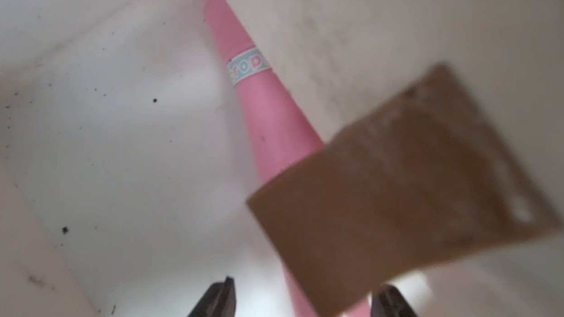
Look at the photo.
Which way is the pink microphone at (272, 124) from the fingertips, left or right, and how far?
Around 0.012 m left.
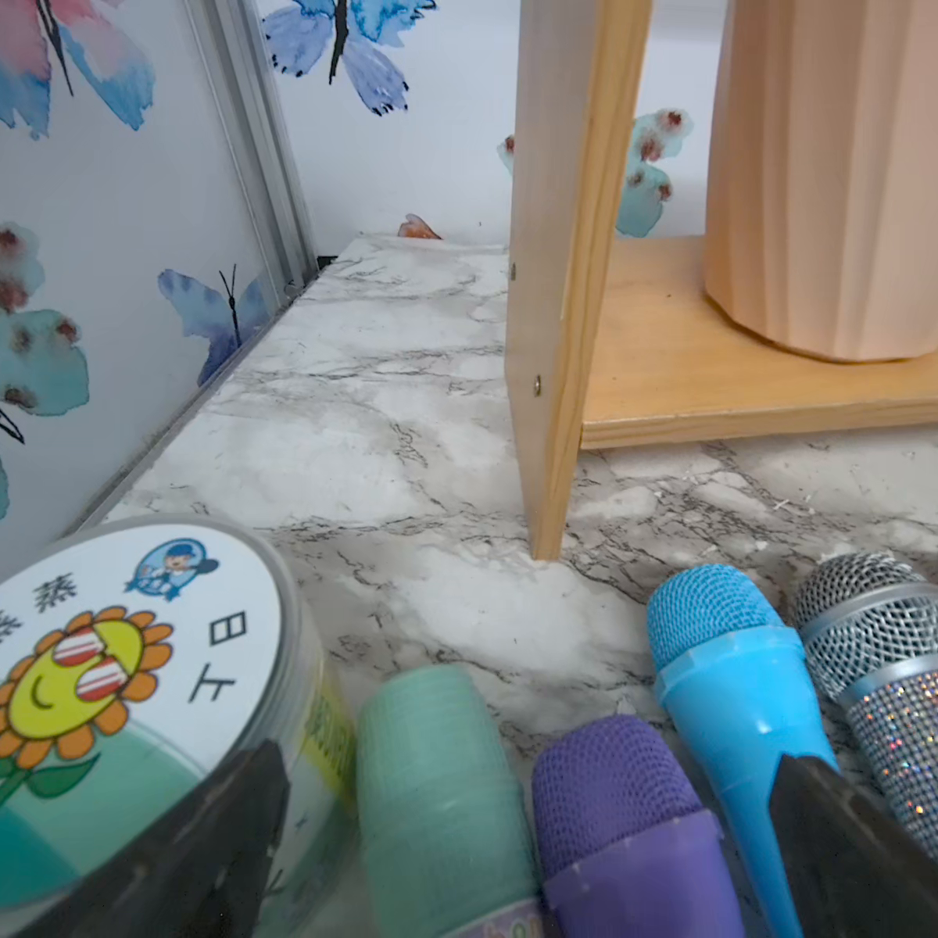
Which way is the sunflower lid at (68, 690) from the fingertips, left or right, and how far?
Around 0.092 m left.
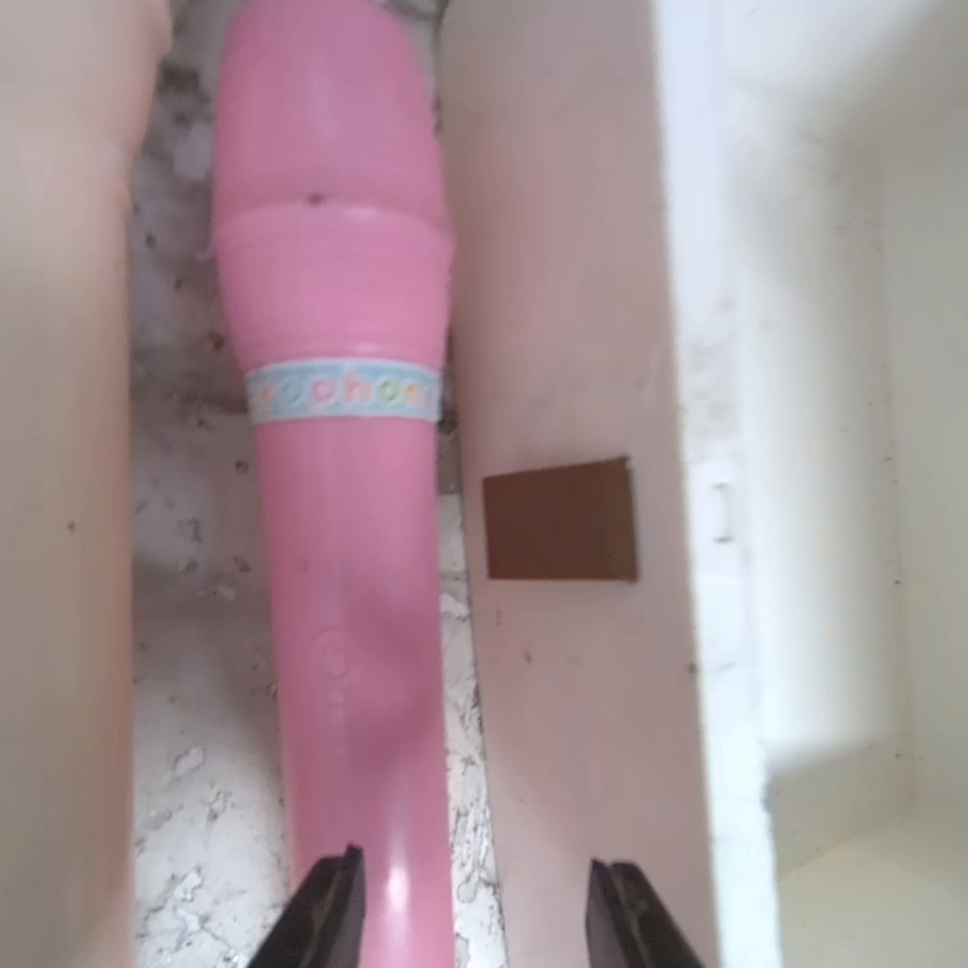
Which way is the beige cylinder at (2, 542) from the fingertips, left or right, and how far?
Around 0.066 m left.
